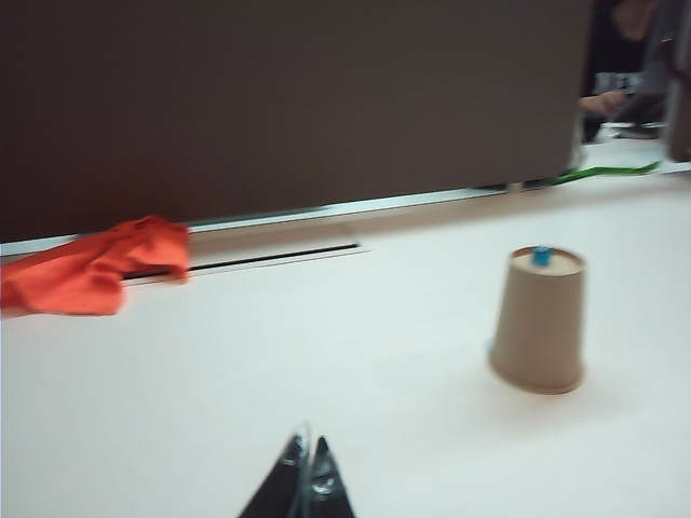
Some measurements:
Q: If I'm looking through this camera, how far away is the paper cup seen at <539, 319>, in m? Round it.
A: About 0.35 m
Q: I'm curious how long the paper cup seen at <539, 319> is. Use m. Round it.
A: About 0.11 m
